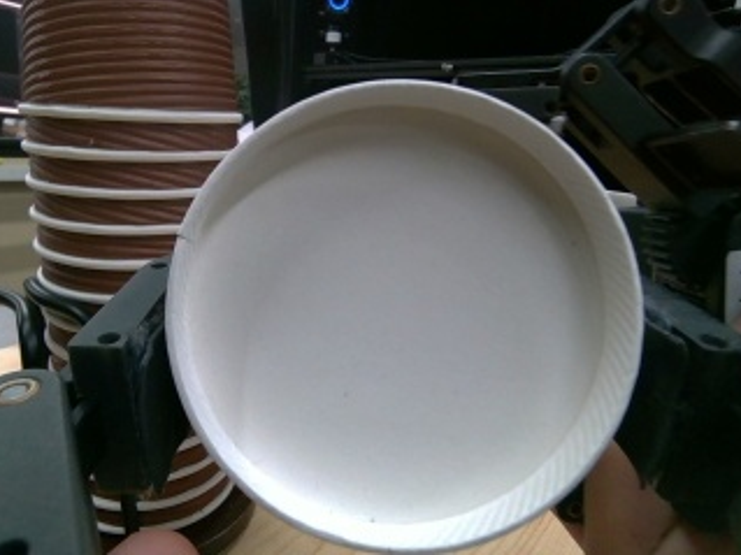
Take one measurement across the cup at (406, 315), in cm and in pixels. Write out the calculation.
True size ≈ 7.0 cm
Endpoints: (168, 315), (642, 315)
Size in the image = 642 - 168 = 474 px
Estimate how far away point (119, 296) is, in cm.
8.4
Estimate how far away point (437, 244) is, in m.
0.085
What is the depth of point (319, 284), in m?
0.084
